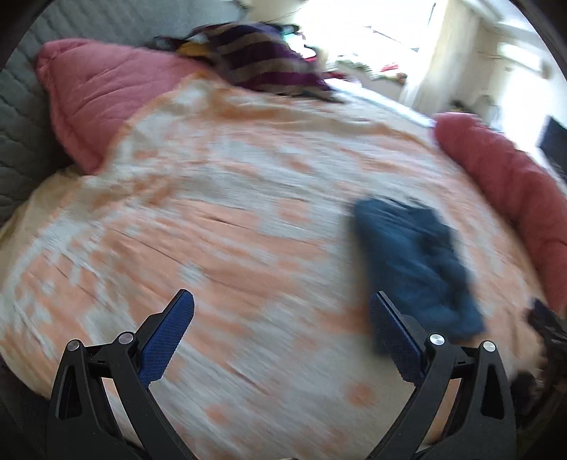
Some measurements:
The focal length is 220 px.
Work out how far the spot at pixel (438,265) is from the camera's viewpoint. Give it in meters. about 0.190 m
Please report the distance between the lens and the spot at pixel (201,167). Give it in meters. about 0.291 m
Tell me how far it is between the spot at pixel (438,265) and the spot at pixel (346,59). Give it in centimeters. about 289.7 cm
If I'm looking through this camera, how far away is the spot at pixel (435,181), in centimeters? about 48.2 cm
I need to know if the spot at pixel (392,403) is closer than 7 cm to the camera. no
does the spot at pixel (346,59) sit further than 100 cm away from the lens yes
